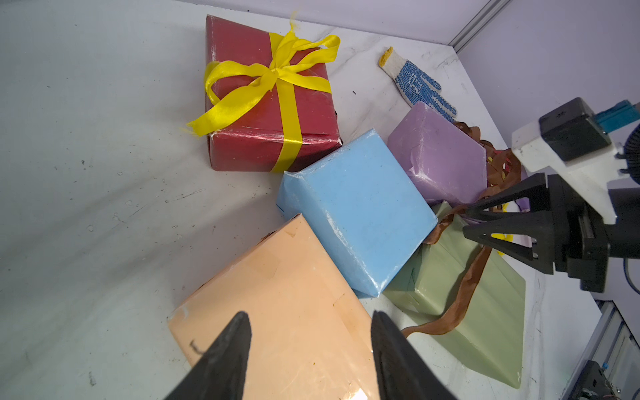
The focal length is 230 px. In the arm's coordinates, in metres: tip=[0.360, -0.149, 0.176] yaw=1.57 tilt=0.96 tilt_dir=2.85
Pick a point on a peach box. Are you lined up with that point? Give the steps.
Peach box: at (284, 311)
Spot straight below the gripper: (269, 317)
Error right in the image ~ 0.011 m
Error up in the image ~ 0.004 m
Image right, in the arm's axes = (cos(yaw), sin(yaw)) = (cos(1.57), sin(1.57)) = (0.001, 1.000)
Image up, in the arm's axes = (-sin(yaw), cos(yaw)) = (-1.000, 0.001)
Move = error right * image right + error up * image up = 0.011 * (0.001, 1.000) + 0.004 * (-1.000, 0.001) = (-0.004, 0.011) m
New position = tip + move = (0.360, -0.149) + (-0.004, 0.011) = (0.356, -0.138) m
Length of the move = sqrt((-0.004)**2 + 0.011**2) = 0.012 m
Lined up (within 0.02 m)? 0.012 < 0.02, so yes
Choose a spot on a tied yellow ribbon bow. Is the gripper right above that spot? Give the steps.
Tied yellow ribbon bow: at (273, 74)
Spot straight below the gripper: (269, 317)
Error right in the image ~ -0.020 m
Error up in the image ~ 0.206 m
Image right, in the arm's axes = (cos(yaw), sin(yaw)) = (cos(1.57), sin(1.57)) = (0.001, 1.000)
Image up, in the arm's axes = (-sin(yaw), cos(yaw)) = (-1.000, 0.001)
Move = error right * image right + error up * image up = -0.020 * (0.001, 1.000) + 0.206 * (-1.000, 0.001) = (-0.206, -0.020) m
New position = tip + move = (0.360, -0.149) + (-0.206, -0.020) = (0.154, -0.169) m
Length of the move = sqrt((-0.206)**2 + (-0.020)**2) = 0.207 m
Lined up (within 0.02 m)? 0.207 >= 0.02, so no
